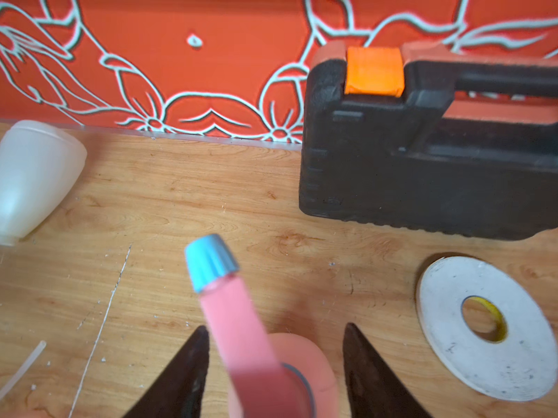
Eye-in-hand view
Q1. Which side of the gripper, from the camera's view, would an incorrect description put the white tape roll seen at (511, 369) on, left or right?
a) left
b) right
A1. a

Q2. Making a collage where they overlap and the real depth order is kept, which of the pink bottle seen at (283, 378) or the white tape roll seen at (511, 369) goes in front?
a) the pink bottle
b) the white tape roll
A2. a

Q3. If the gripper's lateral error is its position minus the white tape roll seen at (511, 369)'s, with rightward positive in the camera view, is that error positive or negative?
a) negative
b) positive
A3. a

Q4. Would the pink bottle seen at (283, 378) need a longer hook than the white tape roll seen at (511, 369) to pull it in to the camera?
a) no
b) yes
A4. a

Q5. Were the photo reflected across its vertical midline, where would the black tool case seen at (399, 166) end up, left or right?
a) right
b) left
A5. b

